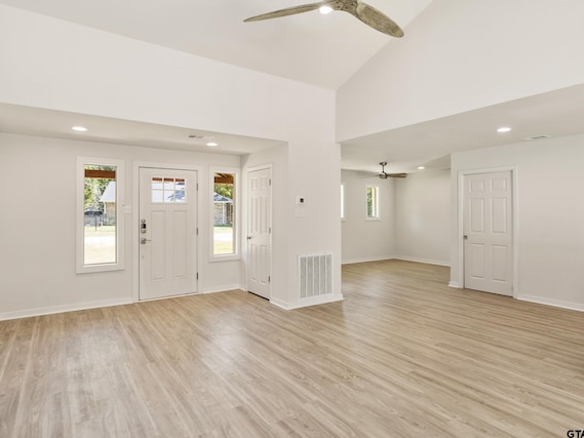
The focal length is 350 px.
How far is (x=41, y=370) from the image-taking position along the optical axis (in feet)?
9.98

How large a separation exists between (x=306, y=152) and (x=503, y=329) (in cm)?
340

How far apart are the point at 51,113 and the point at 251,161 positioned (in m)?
3.02

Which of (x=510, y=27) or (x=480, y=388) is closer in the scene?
(x=480, y=388)

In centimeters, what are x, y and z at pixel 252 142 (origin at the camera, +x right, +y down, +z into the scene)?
(-56, -110, 502)

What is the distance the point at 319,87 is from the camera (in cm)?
530

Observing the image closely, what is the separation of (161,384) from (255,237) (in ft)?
10.7

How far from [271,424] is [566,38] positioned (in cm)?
396

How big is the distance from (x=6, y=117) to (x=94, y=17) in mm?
1448

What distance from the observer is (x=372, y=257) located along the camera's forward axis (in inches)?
395

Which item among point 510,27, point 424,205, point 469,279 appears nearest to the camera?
point 510,27

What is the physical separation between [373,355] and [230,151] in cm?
387

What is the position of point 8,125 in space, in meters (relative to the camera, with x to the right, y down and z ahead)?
(-3.33, -1.10, 4.02)

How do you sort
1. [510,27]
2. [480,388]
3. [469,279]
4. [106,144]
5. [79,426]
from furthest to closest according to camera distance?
[469,279] > [106,144] > [510,27] > [480,388] > [79,426]

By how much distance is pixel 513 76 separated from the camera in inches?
136

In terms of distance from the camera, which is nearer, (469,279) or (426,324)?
(426,324)

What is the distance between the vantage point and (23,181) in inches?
179

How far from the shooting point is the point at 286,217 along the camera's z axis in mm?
5114

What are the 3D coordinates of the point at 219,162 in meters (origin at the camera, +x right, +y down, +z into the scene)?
(-1.28, -0.99, 6.10)

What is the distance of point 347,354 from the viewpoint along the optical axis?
3.49 metres

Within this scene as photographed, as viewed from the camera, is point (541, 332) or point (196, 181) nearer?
point (541, 332)

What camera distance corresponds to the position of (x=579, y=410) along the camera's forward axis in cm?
253

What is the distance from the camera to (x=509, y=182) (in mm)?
5896
